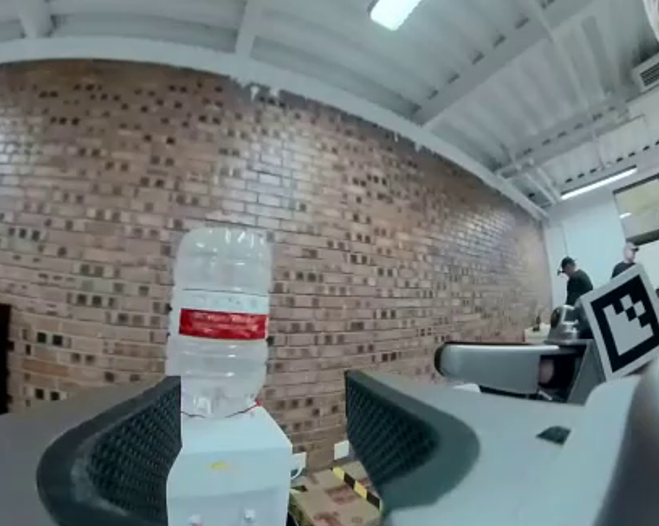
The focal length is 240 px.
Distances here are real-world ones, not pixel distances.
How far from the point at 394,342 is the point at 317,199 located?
0.940 metres

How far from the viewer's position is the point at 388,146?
1736 millimetres

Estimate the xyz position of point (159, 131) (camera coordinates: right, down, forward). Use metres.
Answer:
(-0.785, -0.646, 0.887)

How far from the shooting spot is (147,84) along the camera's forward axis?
87.3 cm

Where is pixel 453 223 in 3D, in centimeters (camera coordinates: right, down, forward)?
(103.2, -31.7, 200.0)

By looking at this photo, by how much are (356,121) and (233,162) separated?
991 mm

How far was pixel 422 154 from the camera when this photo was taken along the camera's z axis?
1970 mm

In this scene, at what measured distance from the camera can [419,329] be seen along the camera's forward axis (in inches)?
61.78

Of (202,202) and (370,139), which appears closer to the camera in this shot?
(202,202)

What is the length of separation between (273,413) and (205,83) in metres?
1.778

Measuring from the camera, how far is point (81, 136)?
67.2cm

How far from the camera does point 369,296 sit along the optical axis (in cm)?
137.9

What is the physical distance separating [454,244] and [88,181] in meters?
2.401

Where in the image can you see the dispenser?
[225,492]

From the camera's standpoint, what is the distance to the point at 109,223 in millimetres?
730

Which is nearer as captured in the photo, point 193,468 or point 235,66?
point 193,468

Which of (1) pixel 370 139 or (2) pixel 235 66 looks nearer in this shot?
(2) pixel 235 66

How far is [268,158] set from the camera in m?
1.184
